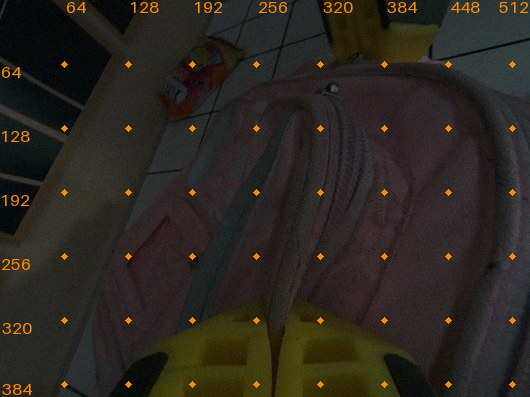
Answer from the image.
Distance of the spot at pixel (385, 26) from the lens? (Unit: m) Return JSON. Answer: {"value_m": 0.162}
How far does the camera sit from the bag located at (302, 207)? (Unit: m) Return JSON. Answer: {"value_m": 0.098}
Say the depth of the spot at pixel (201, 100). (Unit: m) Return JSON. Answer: {"value_m": 0.510}
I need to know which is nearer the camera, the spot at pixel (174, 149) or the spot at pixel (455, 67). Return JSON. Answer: {"value": "spot at pixel (455, 67)"}
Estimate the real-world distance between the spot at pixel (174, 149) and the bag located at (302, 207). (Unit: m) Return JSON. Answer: {"value_m": 0.439}
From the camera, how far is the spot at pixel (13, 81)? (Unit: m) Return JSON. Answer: {"value_m": 0.406}
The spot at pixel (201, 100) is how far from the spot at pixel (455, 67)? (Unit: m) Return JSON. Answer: {"value_m": 0.345}
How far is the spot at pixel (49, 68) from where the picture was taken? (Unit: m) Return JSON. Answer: {"value_m": 0.440}
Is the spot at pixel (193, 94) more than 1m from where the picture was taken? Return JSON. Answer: {"value": false}
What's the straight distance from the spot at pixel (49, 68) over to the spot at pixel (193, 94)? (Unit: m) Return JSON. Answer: {"value_m": 0.195}
